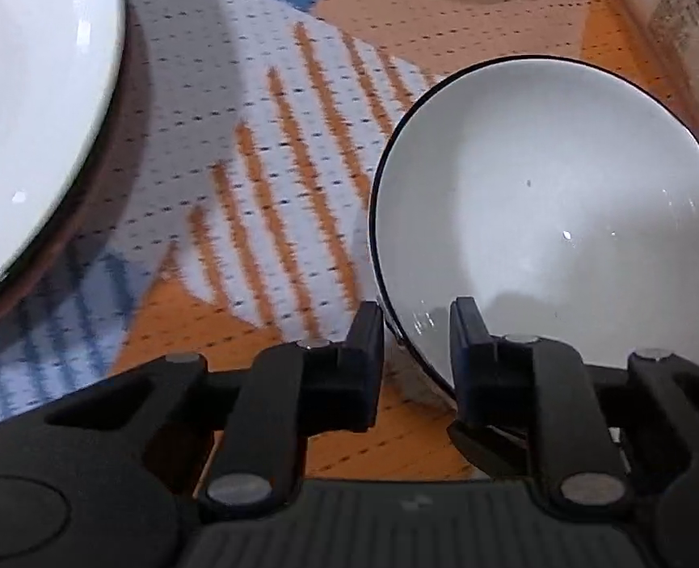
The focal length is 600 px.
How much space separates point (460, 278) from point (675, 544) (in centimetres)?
12.5

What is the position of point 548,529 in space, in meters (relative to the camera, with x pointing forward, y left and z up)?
(0.058, -0.020, -0.027)

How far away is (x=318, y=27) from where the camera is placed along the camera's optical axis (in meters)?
0.231

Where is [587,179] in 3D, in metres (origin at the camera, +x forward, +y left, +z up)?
(0.188, -0.079, 0.033)

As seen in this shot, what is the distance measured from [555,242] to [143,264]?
0.139 meters

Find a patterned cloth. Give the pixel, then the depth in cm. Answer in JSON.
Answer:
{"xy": [260, 96], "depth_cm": 22.0}

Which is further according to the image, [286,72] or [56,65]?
[286,72]

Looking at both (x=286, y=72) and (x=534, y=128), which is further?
(x=286, y=72)

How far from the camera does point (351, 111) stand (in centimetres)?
22.3

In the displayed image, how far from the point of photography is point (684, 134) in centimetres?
16.8

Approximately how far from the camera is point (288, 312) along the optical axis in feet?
0.664

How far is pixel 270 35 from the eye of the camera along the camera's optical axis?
0.744 feet

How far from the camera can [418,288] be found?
0.162 m

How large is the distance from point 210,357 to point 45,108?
3.90 inches

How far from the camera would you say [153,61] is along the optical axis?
21.6cm

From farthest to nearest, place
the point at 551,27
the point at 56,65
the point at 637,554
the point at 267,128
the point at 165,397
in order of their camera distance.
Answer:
the point at 551,27, the point at 267,128, the point at 56,65, the point at 165,397, the point at 637,554

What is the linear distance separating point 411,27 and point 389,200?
117 millimetres

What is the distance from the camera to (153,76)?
0.215 m
